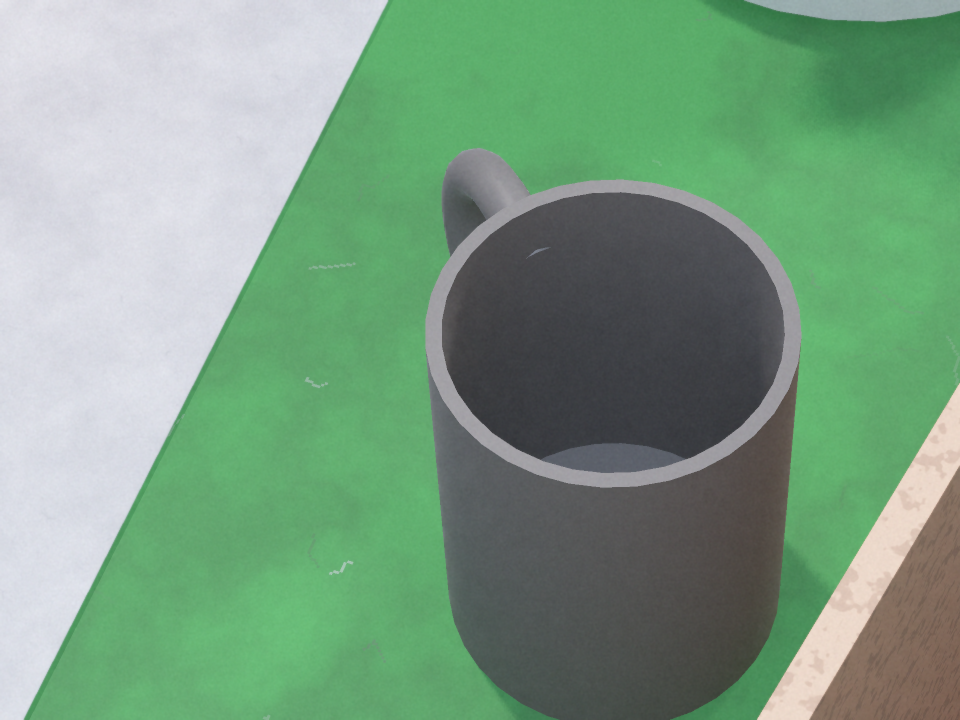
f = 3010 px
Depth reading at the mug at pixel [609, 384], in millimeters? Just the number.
617
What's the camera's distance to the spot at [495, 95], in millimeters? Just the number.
695
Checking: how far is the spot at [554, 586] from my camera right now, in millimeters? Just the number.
560
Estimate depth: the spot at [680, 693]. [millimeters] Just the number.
595
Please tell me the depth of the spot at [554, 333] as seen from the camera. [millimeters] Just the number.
598
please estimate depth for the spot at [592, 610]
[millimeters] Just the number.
563
